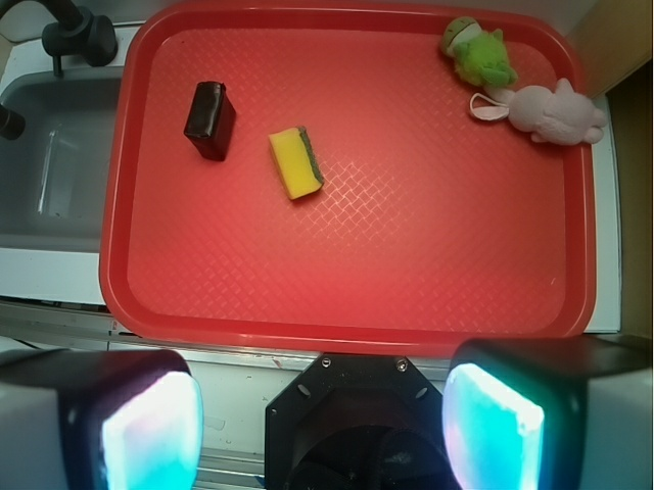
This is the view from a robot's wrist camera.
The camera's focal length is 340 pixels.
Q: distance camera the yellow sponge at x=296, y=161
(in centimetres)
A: ~27.0 centimetres
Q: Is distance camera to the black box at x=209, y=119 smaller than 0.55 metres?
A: yep
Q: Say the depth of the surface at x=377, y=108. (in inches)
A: ~11.8 inches
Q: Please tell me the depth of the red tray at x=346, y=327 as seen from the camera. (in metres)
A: ~0.282 metres
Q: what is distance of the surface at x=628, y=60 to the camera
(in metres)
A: ~0.225 metres
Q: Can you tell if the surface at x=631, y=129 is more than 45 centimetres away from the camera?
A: nope
